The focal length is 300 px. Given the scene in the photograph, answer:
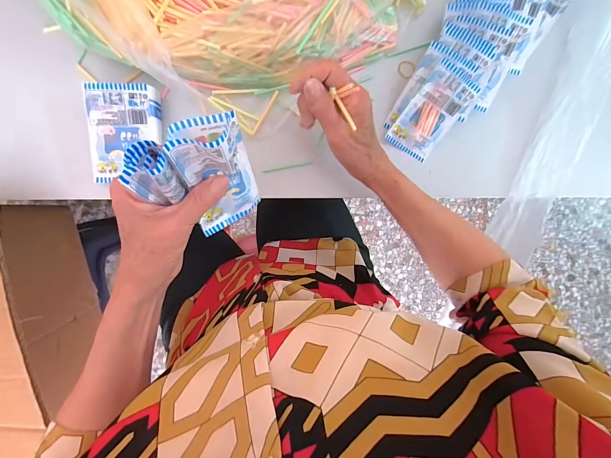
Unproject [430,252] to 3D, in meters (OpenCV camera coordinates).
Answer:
(0.143, 0.027, 0.343)

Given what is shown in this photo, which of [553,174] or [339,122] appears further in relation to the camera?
[553,174]

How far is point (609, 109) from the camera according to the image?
1.736 feet

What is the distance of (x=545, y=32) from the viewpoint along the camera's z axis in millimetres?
385

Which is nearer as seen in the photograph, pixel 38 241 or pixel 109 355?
pixel 109 355

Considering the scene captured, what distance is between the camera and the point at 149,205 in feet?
0.756

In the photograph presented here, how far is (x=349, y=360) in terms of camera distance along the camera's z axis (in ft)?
0.701

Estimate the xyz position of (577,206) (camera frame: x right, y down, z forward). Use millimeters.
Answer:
(1127, -92, 1241)

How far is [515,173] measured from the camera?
406 mm

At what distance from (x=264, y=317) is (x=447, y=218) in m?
0.215

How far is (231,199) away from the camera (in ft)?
0.859

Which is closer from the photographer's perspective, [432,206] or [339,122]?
[339,122]

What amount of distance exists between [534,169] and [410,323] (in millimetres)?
311

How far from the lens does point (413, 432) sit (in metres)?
0.181

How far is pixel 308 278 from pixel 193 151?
22.3 cm

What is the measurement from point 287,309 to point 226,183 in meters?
0.137

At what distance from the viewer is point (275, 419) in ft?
0.619

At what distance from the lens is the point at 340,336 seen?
22.9 cm

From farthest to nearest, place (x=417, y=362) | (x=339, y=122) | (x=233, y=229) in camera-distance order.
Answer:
1. (x=233, y=229)
2. (x=339, y=122)
3. (x=417, y=362)

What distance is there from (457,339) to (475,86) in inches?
11.29

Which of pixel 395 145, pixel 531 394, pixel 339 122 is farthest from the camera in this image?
pixel 395 145

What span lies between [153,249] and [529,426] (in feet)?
0.863

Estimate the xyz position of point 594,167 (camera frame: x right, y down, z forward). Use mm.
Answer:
(540, -115, 560)
